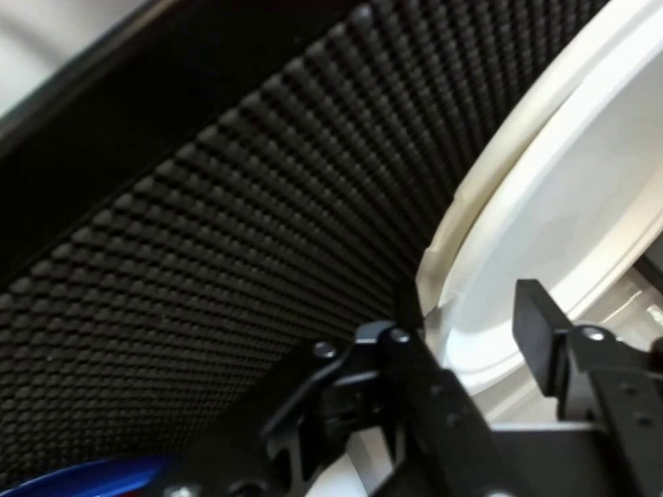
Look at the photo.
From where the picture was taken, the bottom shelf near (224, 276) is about 13.9 cm away.
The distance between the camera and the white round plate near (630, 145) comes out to 22.2 cm.
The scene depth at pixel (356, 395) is 11.8 cm.
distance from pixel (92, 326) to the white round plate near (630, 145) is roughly 22.6 cm
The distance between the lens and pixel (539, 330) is 14.4 cm.
